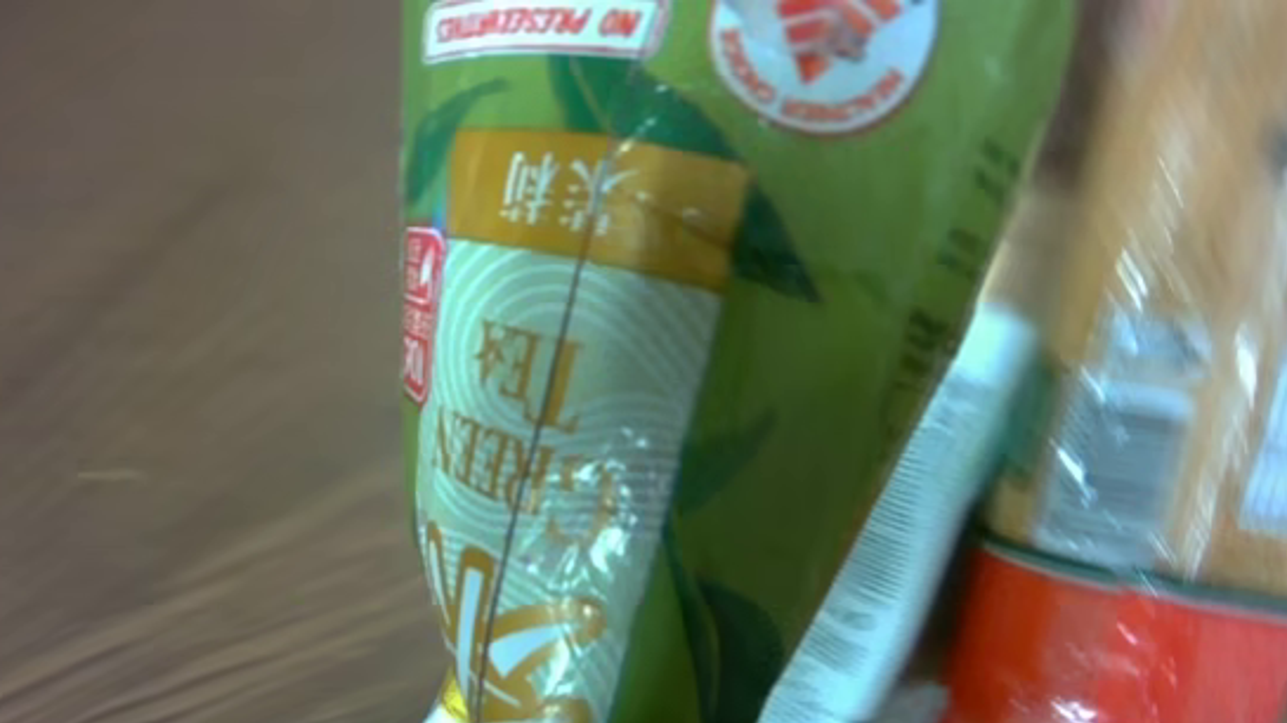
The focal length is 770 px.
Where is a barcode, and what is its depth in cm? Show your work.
Pixel: (1118, 450)
Endpoints: (1092, 561), (1132, 386)
Apparent span = sqrt((1132 - 1092)^2 + (561 - 386)^2) = 180 px
Real span: about 4.3 cm
Depth = focal length * real span / apparent span = 770 * 4.3 / 180 = 18.4 cm
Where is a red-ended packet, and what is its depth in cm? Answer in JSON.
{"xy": [1177, 494], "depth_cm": 18.1}
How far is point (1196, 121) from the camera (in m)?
0.177
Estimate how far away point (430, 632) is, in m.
0.267
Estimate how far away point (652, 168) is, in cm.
6.3
